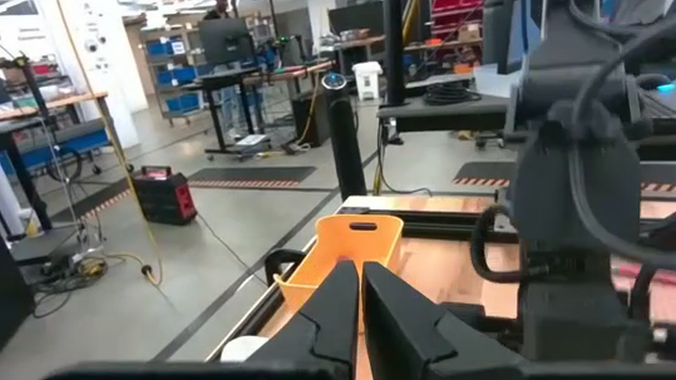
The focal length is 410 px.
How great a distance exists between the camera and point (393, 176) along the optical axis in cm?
340.8

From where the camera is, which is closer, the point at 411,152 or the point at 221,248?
the point at 221,248

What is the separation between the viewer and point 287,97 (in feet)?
17.609

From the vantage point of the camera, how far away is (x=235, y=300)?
2.078 metres

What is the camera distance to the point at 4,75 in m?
2.753

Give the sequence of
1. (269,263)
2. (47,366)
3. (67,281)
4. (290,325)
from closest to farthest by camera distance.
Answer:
(290,325) < (269,263) < (47,366) < (67,281)

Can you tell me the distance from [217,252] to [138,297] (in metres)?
0.548

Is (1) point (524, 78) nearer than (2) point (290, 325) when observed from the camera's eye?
No

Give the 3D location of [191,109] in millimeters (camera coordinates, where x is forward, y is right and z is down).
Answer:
(5488, -1998, -1089)

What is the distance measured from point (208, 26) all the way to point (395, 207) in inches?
153.20

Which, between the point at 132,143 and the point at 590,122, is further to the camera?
the point at 132,143

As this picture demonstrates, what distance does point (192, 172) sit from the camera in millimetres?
4311

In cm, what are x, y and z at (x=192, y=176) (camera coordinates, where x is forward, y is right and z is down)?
(421.6, -152.9, -14.3)

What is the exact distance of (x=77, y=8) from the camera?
4.395 m

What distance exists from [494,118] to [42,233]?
328.6 centimetres

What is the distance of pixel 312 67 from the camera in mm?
4890

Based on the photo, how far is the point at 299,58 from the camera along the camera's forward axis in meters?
5.222

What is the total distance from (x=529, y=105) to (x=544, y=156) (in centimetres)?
8.5

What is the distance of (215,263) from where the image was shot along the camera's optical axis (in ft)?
8.081

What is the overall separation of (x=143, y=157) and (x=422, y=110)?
4674 mm

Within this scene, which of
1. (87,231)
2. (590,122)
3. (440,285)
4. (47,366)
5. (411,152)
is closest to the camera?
(590,122)

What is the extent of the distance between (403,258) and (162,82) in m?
5.461

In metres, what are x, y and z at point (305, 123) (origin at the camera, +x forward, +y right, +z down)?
(4.638, -0.374, -0.750)
